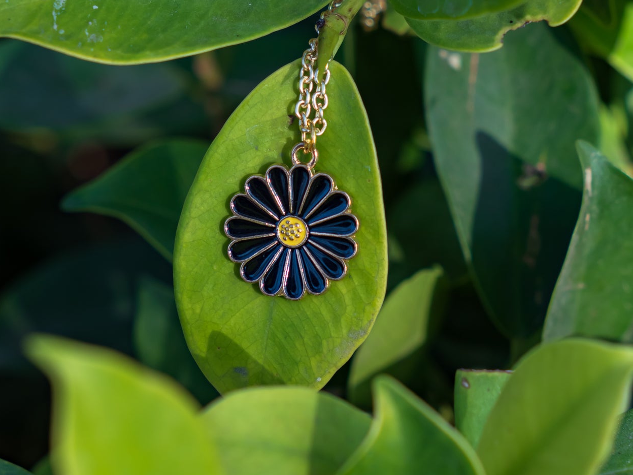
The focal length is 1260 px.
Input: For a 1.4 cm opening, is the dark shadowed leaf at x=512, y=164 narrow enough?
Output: nope
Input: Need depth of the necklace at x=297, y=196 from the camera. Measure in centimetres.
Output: 19.1
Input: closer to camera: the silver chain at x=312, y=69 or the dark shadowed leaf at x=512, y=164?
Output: silver chain
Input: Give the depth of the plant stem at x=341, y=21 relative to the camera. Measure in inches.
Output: 7.3
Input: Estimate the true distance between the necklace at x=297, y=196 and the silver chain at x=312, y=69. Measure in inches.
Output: 0.8
